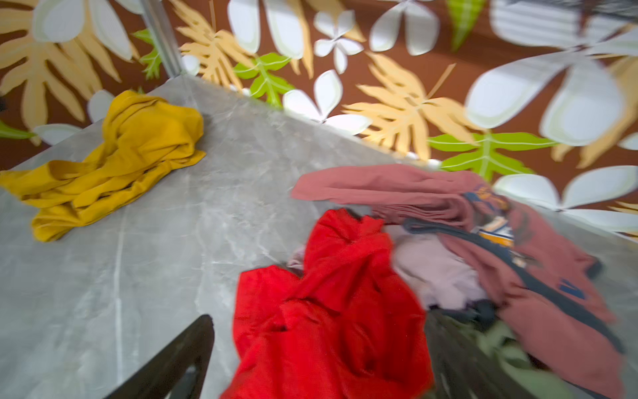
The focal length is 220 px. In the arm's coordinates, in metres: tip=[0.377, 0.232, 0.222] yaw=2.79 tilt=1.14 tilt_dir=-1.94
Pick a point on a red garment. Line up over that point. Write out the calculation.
Red garment: at (329, 334)
Spot straight below the gripper: (309, 359)
Offset right in the image ≈ 0.018 m
Offset up in the image ≈ 0.016 m
Image right, in the arm's axes = (cos(yaw), sin(yaw)) = (cos(2.79), sin(2.79)) = (-0.939, 0.344)
Image up, in the arm's axes = (-sin(yaw), cos(yaw)) = (-0.344, -0.939)
Move = offset right × image right + offset up × image up = 0.018 × (-0.939, 0.344) + 0.016 × (-0.344, -0.939) = (-0.022, -0.009) m
New position = tip + move = (0.377, 0.232) + (-0.022, -0.009) = (0.355, 0.223) m
Length of the move = √((-0.022)² + (-0.009)²) = 0.024 m
Lined up to begin with (within 0.02 m)? 0.024 ≥ 0.02, so no
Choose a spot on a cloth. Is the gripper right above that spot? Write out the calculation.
Cloth: at (154, 132)
Spot straight below the gripper: (309, 359)
Offset right in the image ≈ -0.263 m
Offset up in the image ≈ 0.294 m
Image right, in the arm's axes = (cos(yaw), sin(yaw)) = (cos(2.79), sin(2.79)) = (-0.939, 0.344)
Image up, in the arm's axes = (-sin(yaw), cos(yaw)) = (-0.344, -0.939)
Move = offset right × image right + offset up × image up = -0.263 × (-0.939, 0.344) + 0.294 × (-0.344, -0.939) = (0.146, -0.367) m
New position = tip + move = (0.377, 0.232) + (0.146, -0.367) = (0.523, -0.135) m
Length of the move = √(0.146² + (-0.367)²) = 0.395 m
Lined up (within 0.02 m)? 0.395 ≥ 0.02, so no
